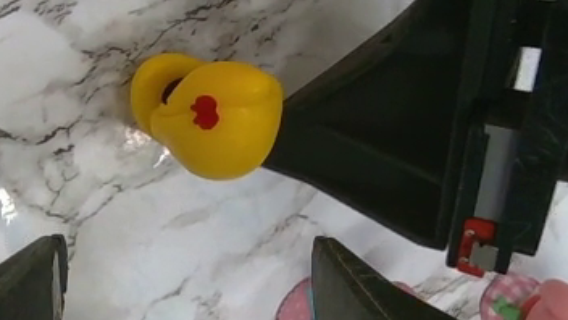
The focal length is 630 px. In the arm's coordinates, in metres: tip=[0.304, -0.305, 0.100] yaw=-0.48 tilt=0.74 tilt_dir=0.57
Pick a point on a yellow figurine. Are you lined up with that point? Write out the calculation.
Yellow figurine: pixel (215, 112)
Where the gripper would land if lowered straight down: (99, 174)
Offset right in the image ≈ 0.021 m
Offset up in the image ≈ 0.028 m
Image right, in the arm's axes = (cos(yaw), sin(yaw)) = (cos(-0.48), sin(-0.48)) = (0.887, -0.462)
Image up, in the arm's axes = (-sin(yaw), cos(yaw)) = (0.462, 0.887)
Move = offset right × image right + offset up × image up = 0.021 × (0.887, -0.462) + 0.028 × (0.462, 0.887) = (0.032, 0.015) m
New position = tip + move = (0.304, -0.305) + (0.032, 0.015) = (0.336, -0.290) m
Distance to move = √(0.032² + 0.015²) = 0.035 m
Lined up (within 0.02 m)? 0.035 ≥ 0.02, so no
